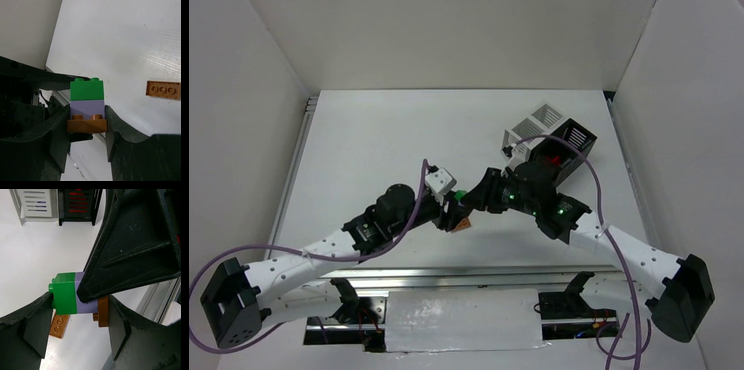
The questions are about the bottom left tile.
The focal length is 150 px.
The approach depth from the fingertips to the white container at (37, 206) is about 31.4 centimeters.
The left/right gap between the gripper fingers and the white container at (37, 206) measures 12.6 centimeters to the left.
